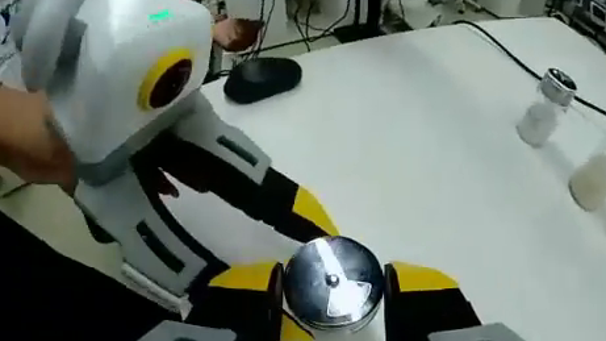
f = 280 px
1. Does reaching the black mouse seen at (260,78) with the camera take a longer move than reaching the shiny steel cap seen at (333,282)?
yes
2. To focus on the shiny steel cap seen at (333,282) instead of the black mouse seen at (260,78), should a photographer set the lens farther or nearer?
nearer
